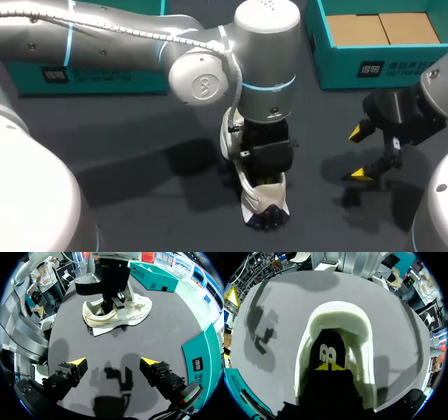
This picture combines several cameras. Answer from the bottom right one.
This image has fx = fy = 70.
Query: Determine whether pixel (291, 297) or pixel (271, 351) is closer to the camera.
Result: pixel (271, 351)
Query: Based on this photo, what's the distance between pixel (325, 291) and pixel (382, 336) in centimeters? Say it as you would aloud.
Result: twenty centimetres
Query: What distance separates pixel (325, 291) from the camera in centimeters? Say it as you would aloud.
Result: nineteen centimetres
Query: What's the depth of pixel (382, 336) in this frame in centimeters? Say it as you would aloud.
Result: seventeen centimetres
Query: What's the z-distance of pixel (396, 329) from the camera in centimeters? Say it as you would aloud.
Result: seventeen centimetres
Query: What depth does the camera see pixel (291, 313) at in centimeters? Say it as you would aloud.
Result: seventeen centimetres
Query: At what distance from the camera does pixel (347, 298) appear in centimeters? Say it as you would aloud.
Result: eighteen centimetres
